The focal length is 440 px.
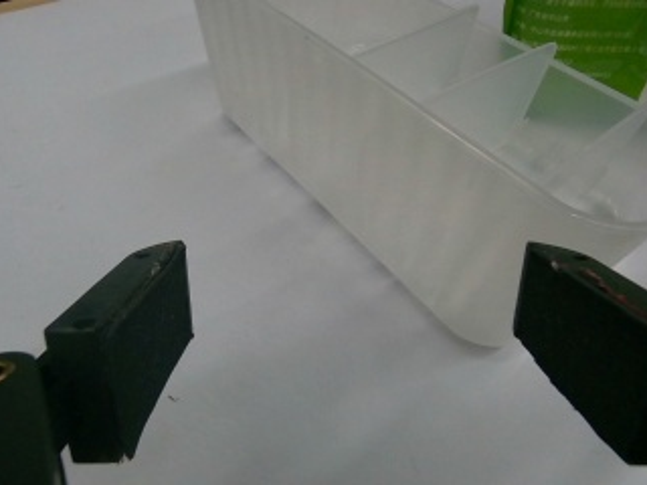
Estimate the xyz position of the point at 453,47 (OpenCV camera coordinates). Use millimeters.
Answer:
(74, -111, 252)

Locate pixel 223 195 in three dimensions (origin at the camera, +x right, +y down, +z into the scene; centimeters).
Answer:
(-5.3, -2.5, 23.0)

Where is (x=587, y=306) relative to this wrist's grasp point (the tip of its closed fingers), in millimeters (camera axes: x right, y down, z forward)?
(36, 3, -42)

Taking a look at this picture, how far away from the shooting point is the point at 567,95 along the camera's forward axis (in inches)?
9.07

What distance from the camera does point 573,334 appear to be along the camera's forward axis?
76 mm

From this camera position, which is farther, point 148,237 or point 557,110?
point 557,110

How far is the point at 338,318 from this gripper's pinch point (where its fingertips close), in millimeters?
80

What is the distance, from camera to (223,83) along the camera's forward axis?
239 mm

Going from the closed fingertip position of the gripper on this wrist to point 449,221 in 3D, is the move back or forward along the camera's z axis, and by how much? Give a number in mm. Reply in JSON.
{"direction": "forward", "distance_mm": 33}

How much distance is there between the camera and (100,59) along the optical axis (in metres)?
0.302

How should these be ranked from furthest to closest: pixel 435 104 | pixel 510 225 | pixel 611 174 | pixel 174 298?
pixel 611 174, pixel 435 104, pixel 510 225, pixel 174 298

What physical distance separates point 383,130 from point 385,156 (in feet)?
0.034

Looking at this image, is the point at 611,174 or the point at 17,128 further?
the point at 17,128

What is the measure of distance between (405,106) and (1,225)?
0.657ft

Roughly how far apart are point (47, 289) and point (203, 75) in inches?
6.93

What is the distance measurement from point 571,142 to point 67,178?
0.891ft

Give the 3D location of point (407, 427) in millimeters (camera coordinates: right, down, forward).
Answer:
(31, 69, 164)

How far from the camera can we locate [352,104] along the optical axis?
0.515ft

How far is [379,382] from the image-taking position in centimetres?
17.3

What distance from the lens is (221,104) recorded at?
0.255m

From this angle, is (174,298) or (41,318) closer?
(174,298)

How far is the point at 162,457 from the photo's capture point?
0.152m

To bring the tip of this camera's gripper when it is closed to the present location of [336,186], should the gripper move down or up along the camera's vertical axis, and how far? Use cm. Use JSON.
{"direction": "up", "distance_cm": 3.2}

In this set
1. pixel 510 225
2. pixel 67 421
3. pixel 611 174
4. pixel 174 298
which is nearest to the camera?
pixel 67 421

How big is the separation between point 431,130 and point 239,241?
11.3cm

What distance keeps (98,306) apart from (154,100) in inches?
9.57

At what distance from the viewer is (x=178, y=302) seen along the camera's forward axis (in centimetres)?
8.7
